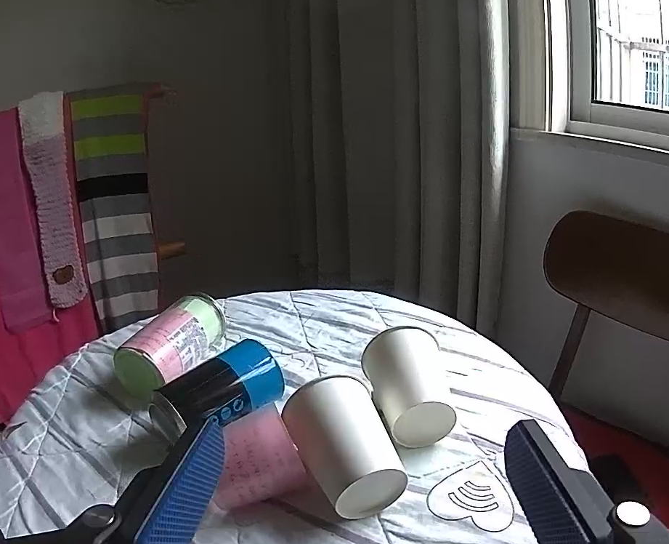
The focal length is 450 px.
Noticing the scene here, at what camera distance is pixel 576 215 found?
28.89 inches

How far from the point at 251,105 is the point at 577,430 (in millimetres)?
1424

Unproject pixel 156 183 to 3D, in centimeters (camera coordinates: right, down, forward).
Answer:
(-59.1, -29.9, 138.9)

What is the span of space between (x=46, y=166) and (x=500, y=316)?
3.884 ft

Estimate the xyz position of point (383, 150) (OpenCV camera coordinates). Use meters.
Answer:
(0.122, -0.316, 1.127)

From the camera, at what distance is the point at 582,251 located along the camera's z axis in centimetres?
72.7

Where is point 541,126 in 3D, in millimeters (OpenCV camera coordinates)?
(429, -316, 840)

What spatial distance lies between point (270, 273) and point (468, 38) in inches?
44.66

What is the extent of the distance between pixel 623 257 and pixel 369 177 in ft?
2.290

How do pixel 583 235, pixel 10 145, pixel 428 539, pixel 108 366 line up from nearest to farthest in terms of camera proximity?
pixel 428 539, pixel 108 366, pixel 583 235, pixel 10 145

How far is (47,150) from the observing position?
938 millimetres

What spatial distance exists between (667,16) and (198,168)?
1.442m

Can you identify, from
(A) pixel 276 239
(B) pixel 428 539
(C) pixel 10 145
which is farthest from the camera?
(A) pixel 276 239

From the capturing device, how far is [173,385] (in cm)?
33.5

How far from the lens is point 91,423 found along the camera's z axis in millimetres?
370

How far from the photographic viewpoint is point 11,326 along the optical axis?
0.944 meters

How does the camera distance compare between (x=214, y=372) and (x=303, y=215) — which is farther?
(x=303, y=215)

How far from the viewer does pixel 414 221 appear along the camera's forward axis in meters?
1.062

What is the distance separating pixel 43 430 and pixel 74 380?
9.3 cm

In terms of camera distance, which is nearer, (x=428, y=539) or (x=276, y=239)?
(x=428, y=539)

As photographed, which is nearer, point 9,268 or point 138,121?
point 9,268

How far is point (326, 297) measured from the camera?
0.616m

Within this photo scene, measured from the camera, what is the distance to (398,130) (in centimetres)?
101.4
